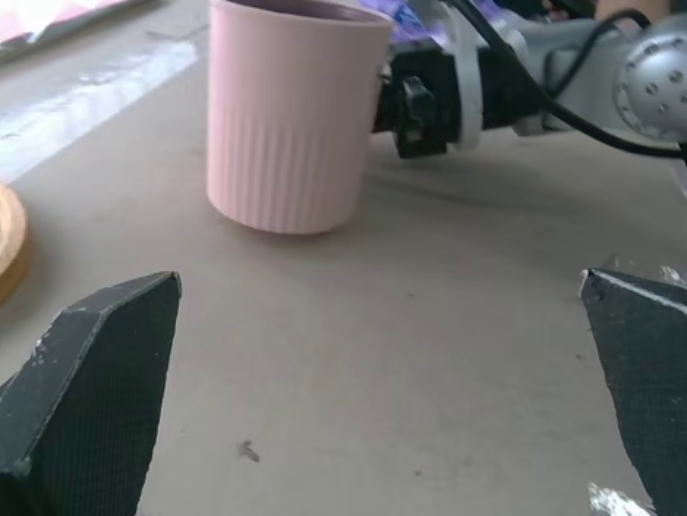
I want to know how far the point at x=308, y=227 is from the camera. I need it in cm. Use a full sentence. -> The point at x=308, y=227 is at a depth of 27.2 centimeters.
how far the point at x=289, y=365 from the point at x=674, y=403
I need it in cm. Use a full sentence. -> The point at x=289, y=365 and the point at x=674, y=403 are 16.1 centimeters apart.
How far off is the point at x=674, y=403 from whoever took this picture? I need it in cm. Use a full sentence. -> The photo places the point at x=674, y=403 at a depth of 7.6 centimeters.
What's the range from the camera to the point at x=289, y=365? I need it in cm. Use a full sentence. -> As far as I can tell, the point at x=289, y=365 is 22.2 centimeters from the camera.
Estimate how far from the lens the point at x=525, y=258 is. I need it in cm. Use a full sentence. -> Looking through the camera, the point at x=525, y=258 is about 29.8 centimeters away.
Need depth of the point at x=623, y=210 from the camera. I need it in cm. Use a full sentence. -> Measured from the camera, the point at x=623, y=210 is 35.1 centimeters away.
How far does the camera sit from the point at x=572, y=216? I need it in cm. Use a full sentence. -> Measured from the camera, the point at x=572, y=216 is 33.8 centimeters away.
